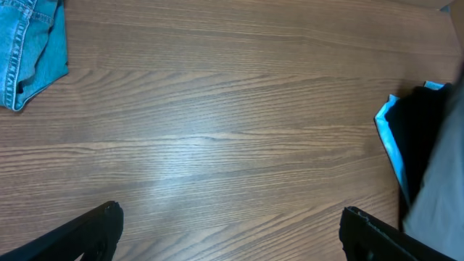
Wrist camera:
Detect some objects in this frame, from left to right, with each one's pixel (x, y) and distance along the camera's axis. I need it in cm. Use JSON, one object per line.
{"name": "blue denim jeans", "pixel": [33, 54], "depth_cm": 32.8}
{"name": "bright blue fabric", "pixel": [387, 138], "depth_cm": 57.8}
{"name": "black cloth", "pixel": [415, 121], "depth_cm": 61.6}

